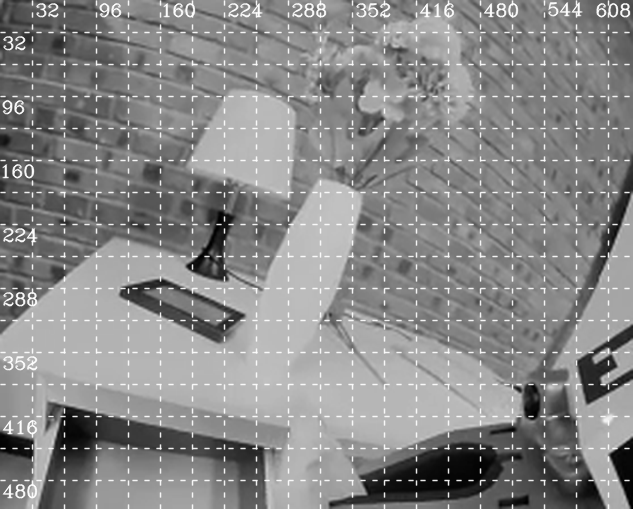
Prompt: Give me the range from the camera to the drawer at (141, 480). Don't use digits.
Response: thirty-six centimetres

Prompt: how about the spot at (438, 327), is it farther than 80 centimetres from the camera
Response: yes

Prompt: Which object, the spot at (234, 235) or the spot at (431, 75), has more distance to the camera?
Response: the spot at (234, 235)

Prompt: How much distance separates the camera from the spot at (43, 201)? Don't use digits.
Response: sixty-five centimetres

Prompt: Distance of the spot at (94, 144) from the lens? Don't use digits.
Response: sixty-nine centimetres

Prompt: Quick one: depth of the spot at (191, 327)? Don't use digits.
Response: thirty-nine centimetres

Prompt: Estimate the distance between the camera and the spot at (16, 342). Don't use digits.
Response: twenty-one centimetres

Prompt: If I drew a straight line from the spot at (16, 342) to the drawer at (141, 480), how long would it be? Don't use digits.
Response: twenty-nine centimetres

